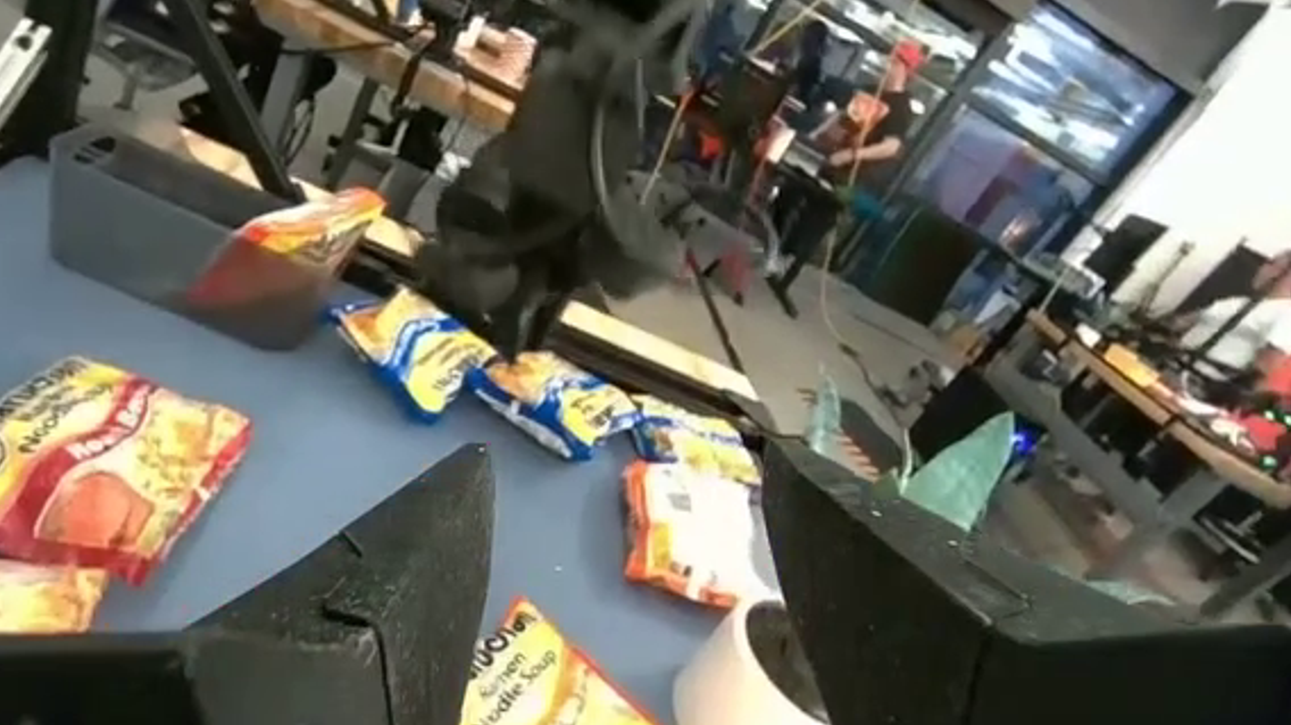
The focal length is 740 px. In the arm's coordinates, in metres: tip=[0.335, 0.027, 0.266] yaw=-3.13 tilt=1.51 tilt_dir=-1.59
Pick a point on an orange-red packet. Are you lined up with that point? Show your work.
Orange-red packet: at (548, 714)
Going straight down, the gripper lands: below the image
Error right in the image ≈ 0.086 m
Error up in the image ≈ 0.156 m
Image right, in the arm's axes = (cos(yaw), sin(yaw)) = (cos(-3.13), sin(-3.13)) = (-1.000, -0.012)
Image up, in the arm's axes = (-sin(yaw), cos(yaw)) = (0.012, -1.000)
Move = error right · image right + error up · image up = 0.086 · (-1.000, -0.012) + 0.156 · (0.012, -1.000) = (-0.084, -0.157) m
Goal = tip + move = (0.335, 0.027) + (-0.084, -0.157) = (0.251, -0.130) m
Length of the move = √((-0.084)² + (-0.157)²) = 0.178 m
Lined up (within 0.02 m)? 0.178 ≥ 0.02, so no
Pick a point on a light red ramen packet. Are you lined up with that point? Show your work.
Light red ramen packet: at (73, 476)
Going straight down, the gripper lands: below the image
Error right in the image ≈ -0.158 m
Error up in the image ≈ 0.187 m
Image right, in the arm's axes = (cos(yaw), sin(yaw)) = (cos(-3.13), sin(-3.13)) = (-1.000, -0.012)
Image up, in the arm's axes = (-sin(yaw), cos(yaw)) = (0.012, -1.000)
Move = error right · image right + error up · image up = -0.158 · (-1.000, -0.012) + 0.187 · (0.012, -1.000) = (0.160, -0.185) m
Goal = tip + move = (0.335, 0.027) + (0.160, -0.185) = (0.495, -0.158) m
Length of the move = √(0.160² + (-0.185)²) = 0.245 m
Lined up (within 0.02 m)? 0.245 ≥ 0.02, so no
